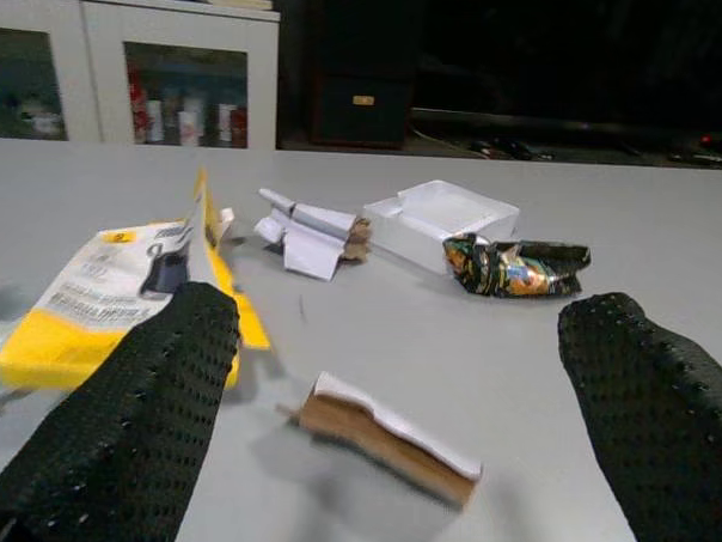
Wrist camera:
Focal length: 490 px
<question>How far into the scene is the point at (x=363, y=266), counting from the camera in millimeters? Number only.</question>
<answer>410</answer>
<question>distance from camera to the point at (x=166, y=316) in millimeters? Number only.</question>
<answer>79</answer>
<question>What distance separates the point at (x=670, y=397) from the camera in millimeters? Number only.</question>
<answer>70</answer>
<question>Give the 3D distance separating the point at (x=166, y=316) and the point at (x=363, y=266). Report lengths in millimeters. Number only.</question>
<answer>332</answer>
